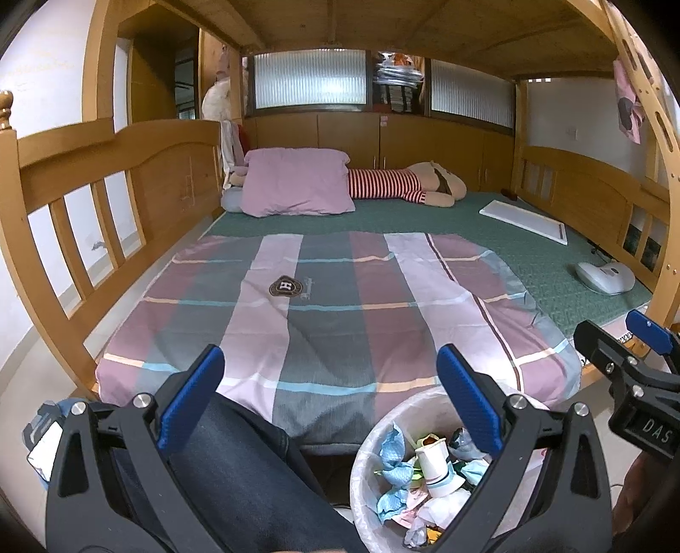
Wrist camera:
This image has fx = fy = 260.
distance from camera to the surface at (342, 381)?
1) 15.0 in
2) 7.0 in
1
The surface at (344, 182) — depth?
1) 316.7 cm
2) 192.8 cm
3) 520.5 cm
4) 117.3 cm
4
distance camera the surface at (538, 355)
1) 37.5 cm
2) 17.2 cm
1
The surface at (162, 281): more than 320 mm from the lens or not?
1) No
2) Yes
2
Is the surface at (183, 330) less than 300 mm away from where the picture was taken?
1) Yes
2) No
2
